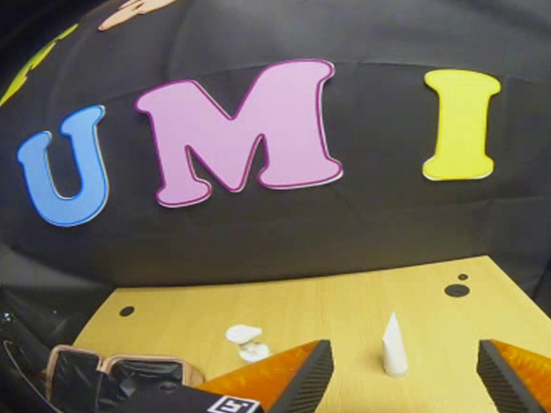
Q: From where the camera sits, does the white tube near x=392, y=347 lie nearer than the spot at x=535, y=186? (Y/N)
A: Y
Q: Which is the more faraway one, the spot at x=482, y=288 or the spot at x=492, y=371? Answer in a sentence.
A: The spot at x=482, y=288, it's more distant.
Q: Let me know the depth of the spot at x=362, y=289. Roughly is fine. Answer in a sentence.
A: The camera is 591 millimetres from the spot at x=362, y=289.
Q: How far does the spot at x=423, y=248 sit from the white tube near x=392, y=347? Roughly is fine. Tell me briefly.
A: Somewhere around 343 millimetres.
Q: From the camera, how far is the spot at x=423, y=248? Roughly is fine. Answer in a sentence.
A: It's about 588 millimetres away.
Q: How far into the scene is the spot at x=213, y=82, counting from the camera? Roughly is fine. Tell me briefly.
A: Somewhere near 476 millimetres.
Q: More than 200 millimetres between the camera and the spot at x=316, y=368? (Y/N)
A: N
